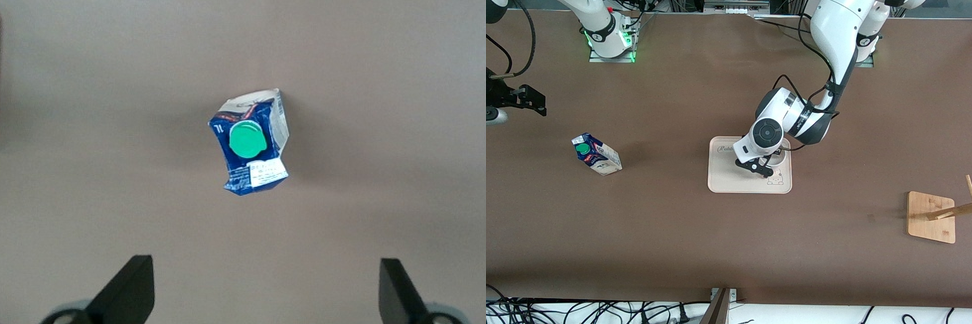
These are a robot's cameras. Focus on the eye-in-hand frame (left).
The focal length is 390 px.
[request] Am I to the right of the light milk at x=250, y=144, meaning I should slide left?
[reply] yes
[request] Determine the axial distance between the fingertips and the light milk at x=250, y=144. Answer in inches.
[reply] Roughly 7.7 in ahead of the tips.
